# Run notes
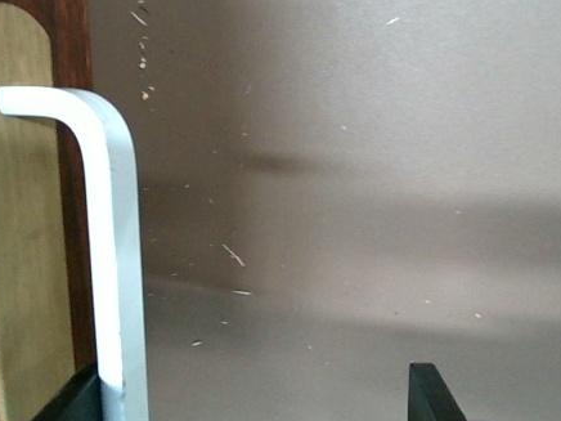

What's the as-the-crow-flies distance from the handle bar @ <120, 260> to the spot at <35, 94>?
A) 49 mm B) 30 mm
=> A)
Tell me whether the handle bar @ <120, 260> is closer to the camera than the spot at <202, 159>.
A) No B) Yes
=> B)
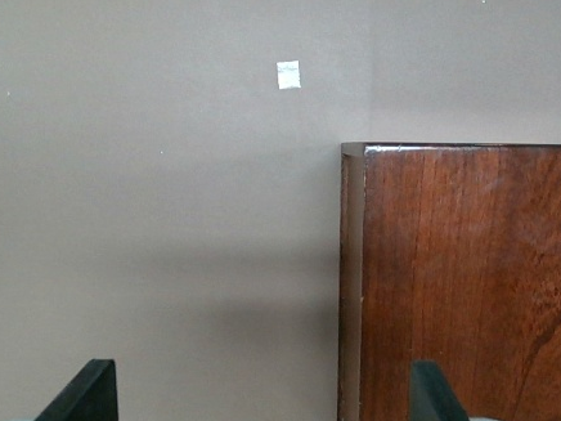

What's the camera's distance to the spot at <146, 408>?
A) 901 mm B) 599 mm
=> B)
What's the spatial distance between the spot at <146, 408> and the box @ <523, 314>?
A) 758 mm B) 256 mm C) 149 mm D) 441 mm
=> D)
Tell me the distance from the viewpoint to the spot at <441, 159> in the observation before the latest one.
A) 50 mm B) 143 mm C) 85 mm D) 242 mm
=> D)
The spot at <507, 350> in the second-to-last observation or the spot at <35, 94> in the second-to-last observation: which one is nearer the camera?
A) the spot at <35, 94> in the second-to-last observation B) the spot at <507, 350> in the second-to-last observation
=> A)
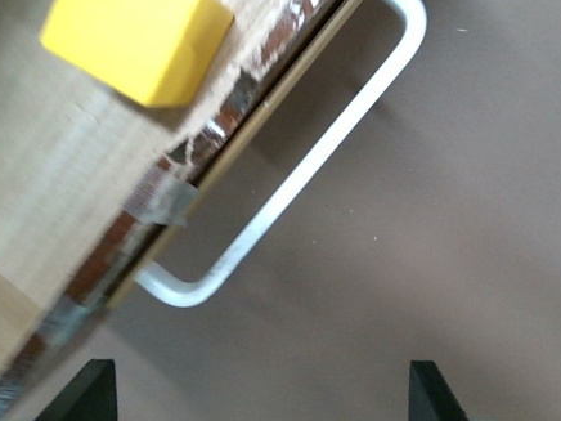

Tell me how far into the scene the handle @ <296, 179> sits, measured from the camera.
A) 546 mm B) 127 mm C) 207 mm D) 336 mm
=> C)
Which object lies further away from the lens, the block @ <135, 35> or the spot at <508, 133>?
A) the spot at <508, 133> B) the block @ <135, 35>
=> A)
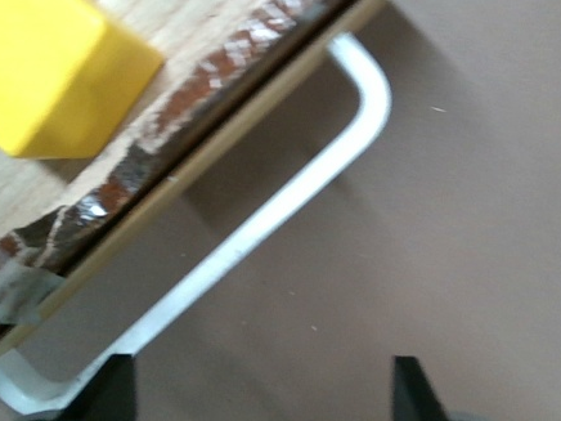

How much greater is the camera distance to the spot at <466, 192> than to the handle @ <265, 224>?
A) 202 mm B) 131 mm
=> B)
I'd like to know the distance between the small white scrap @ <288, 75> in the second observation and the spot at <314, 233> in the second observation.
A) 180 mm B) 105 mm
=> A)
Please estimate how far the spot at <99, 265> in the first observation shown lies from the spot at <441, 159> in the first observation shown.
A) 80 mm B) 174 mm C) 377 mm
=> B)
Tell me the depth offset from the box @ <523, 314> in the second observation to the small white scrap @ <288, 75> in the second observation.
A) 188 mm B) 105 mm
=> A)
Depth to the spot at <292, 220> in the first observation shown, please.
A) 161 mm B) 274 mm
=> B)
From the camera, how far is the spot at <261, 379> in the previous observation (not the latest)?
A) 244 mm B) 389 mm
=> B)
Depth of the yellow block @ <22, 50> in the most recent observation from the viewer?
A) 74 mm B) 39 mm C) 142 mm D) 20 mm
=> C)
